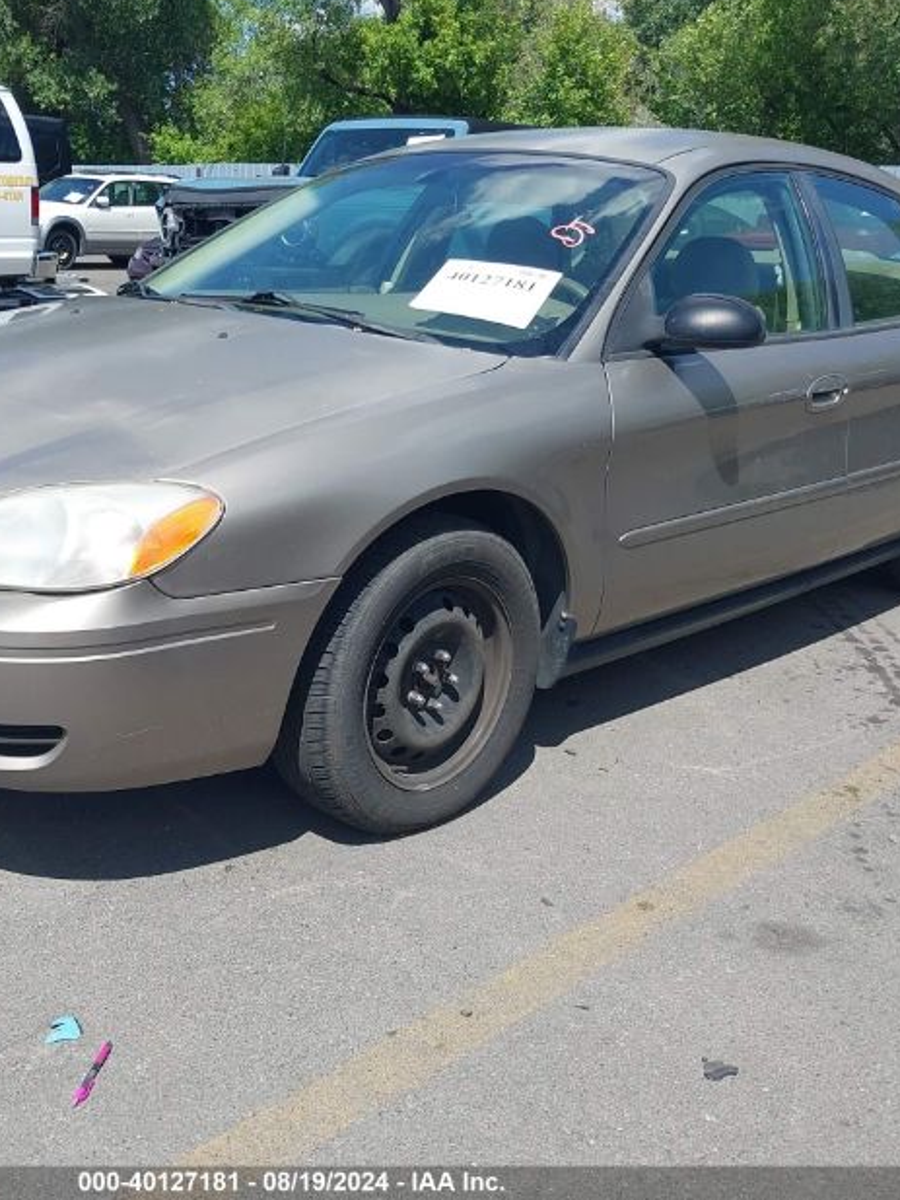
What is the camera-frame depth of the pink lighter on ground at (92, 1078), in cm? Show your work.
Opposite edges: (111, 1042), (75, 1107)
True size across the view ≈ 13.4 cm
Size in pixels = √((111 - 75)² + (1107 - 1042)²) = 74 px
Focal length ≈ 1480 px
Distance = focal length × true size / size in pixels = 1480 × 13.4 / 74 = 268.0 cm
